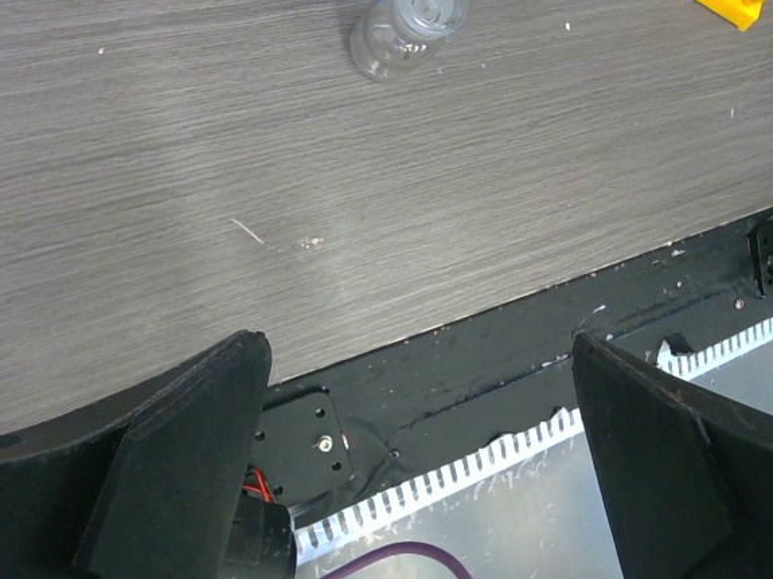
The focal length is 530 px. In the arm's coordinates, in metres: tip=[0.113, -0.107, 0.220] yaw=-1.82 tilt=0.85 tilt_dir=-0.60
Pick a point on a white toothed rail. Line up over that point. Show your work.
White toothed rail: at (471, 469)
Going straight down, the gripper lands at: (305, 276)
Gap right in the picture ~ 0.120 m
Gap up in the picture ~ -0.153 m
Picture right, in the arm's axes = (cos(yaw), sin(yaw)) = (cos(-1.82), sin(-1.82)) = (-0.247, -0.969)
Picture up, in the arm's axes = (-sin(yaw), cos(yaw)) = (0.969, -0.247)
Move = gap right * picture right + gap up * picture up = 0.120 * (-0.247, -0.969) + (-0.153) * (0.969, -0.247) = (-0.178, -0.078) m
Goal = tip + move = (0.113, -0.107) + (-0.178, -0.078) = (-0.065, -0.185) m
Length of the move = sqrt((-0.178)**2 + (-0.078)**2) = 0.194 m
Already lined up (within 0.02 m)? 0.194 >= 0.02, so no
